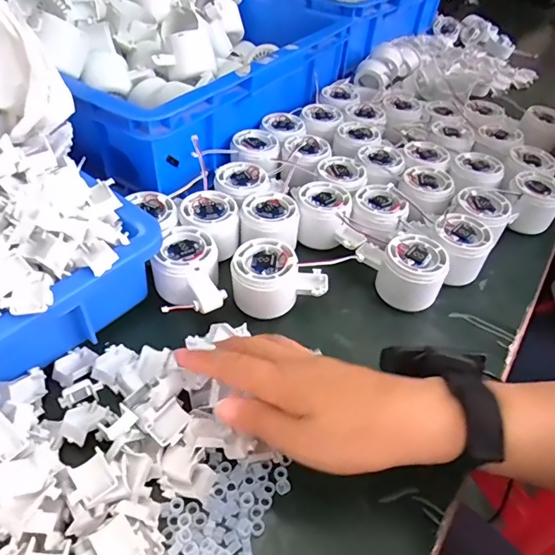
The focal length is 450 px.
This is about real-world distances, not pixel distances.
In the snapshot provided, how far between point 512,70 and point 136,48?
71.3 cm

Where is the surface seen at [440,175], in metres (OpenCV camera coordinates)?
(0.186, -0.116, 0.510)

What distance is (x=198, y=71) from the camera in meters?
0.517

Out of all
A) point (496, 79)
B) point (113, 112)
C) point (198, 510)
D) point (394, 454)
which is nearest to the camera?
point (394, 454)

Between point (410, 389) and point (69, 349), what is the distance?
26.3cm

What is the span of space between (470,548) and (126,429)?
1.109ft

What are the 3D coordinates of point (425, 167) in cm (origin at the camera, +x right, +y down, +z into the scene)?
(17.2, -12.7, 51.9)

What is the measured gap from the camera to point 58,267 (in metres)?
0.312

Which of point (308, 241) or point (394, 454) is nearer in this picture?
point (394, 454)

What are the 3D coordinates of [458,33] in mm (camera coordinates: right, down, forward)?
(392, -528, 967)

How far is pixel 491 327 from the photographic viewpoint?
1.364ft

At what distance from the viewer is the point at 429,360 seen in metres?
0.305

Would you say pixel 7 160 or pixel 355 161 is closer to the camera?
pixel 7 160

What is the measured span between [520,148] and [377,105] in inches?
7.65

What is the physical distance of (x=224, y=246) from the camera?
425 millimetres

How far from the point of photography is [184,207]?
1.441 feet

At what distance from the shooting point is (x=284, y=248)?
0.400 meters

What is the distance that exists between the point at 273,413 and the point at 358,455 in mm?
54

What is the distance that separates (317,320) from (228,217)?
130 millimetres

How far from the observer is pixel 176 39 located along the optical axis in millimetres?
503

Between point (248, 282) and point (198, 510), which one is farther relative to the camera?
point (248, 282)

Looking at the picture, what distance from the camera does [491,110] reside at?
2.108 feet

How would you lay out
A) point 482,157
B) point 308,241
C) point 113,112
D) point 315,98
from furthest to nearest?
point 315,98 > point 482,157 > point 308,241 > point 113,112
